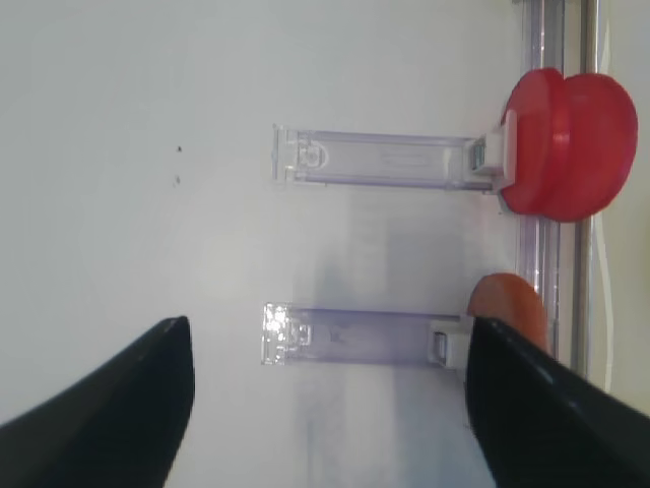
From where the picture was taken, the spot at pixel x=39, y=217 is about 33 centimeters away.
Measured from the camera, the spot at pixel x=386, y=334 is 32 centimeters away.
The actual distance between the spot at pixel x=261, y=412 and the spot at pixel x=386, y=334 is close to 9 centimeters.
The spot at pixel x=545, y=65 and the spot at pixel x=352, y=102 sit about 13 centimeters from each other.
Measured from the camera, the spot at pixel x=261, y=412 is 32 centimeters away.
